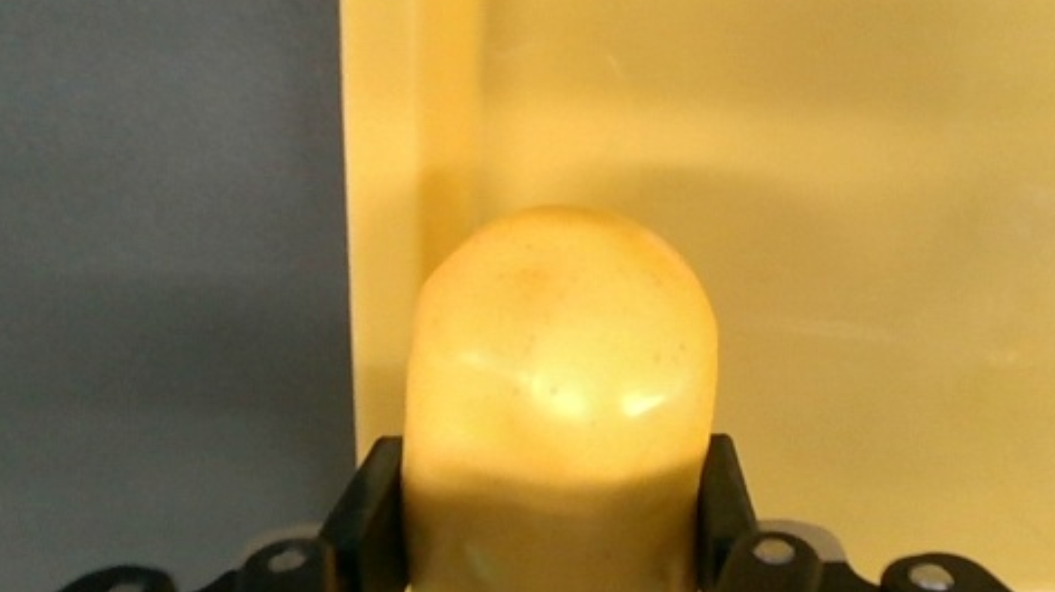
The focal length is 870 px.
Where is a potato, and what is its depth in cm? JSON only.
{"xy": [562, 427], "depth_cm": 12.7}
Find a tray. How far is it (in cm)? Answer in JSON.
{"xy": [895, 90], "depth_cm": 20.4}
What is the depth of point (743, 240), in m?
0.215
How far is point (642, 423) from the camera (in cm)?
13.0
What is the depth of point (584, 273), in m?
0.136
